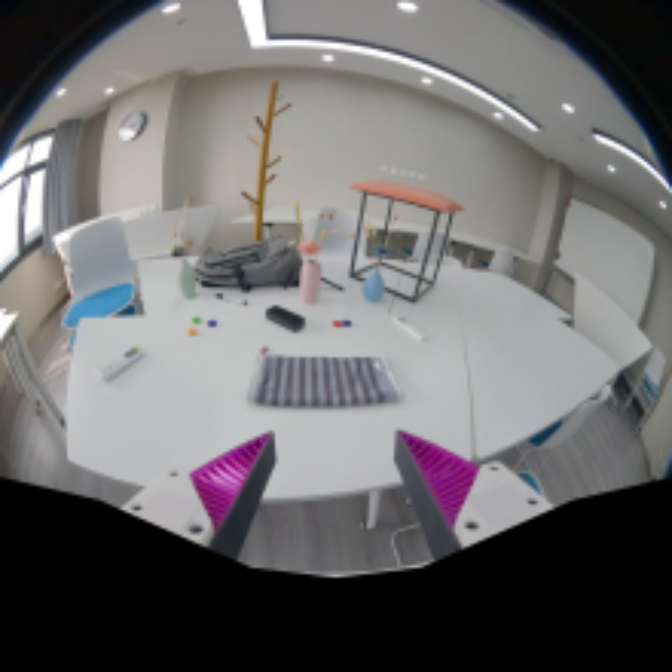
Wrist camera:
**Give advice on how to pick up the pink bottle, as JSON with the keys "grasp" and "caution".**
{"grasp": "close the jaws around the sides of its body", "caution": "keep it upright and avoid knocking over nearby objects"}

**Tell me how far into the scene the wooden coat stand located at x=267, y=154 sits, measured from the camera.**
47.9 inches.

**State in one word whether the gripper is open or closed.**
Open

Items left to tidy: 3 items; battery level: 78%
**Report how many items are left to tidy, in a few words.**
3 items

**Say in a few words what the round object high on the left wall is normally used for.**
Telling the time

